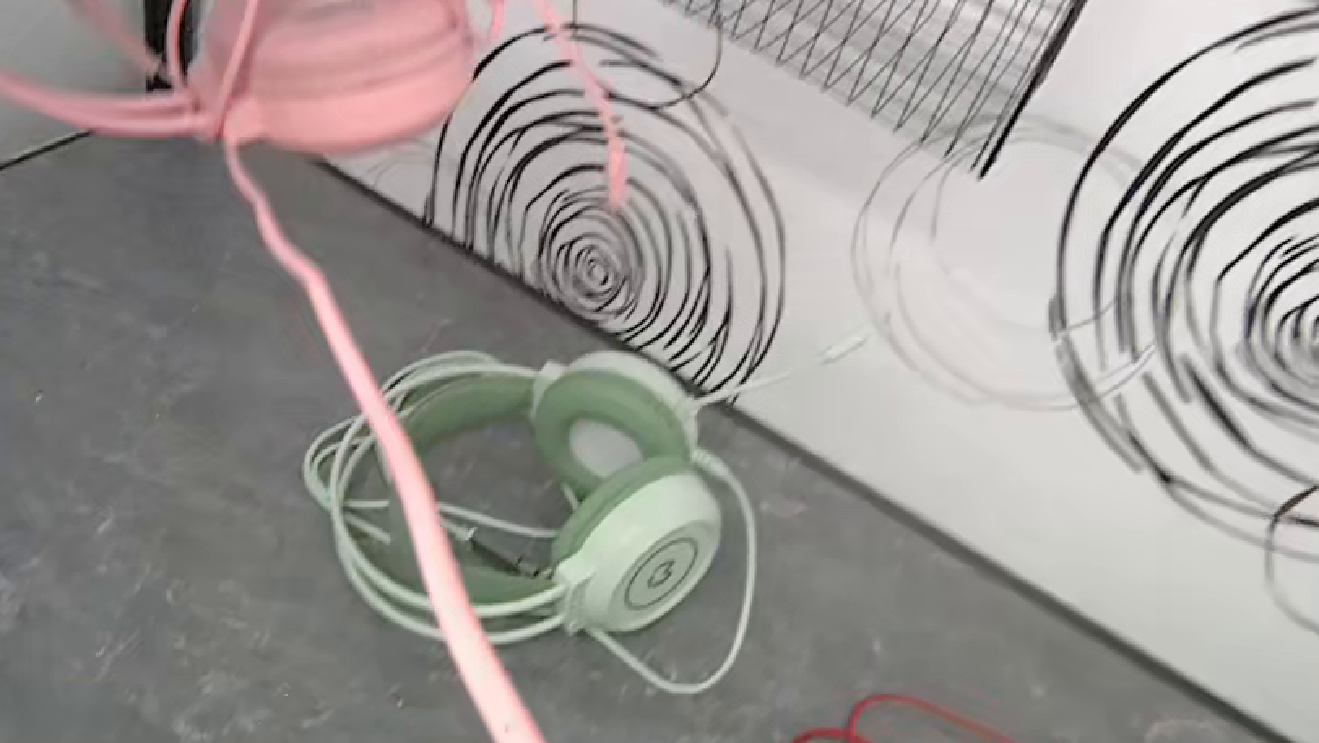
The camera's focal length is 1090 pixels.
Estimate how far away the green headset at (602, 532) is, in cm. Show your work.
Real size ≈ 20.1 cm
Edge pixels: (537, 369), (666, 692)
Size in pixels = √((666 - 537)² + (692 - 369)²) = 348 px
Depth = focal length × real size / size in pixels = 1090 × 20.1 / 348 = 63.0 cm
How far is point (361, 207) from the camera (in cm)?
88.3
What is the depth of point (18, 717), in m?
0.523
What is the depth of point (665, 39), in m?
0.772
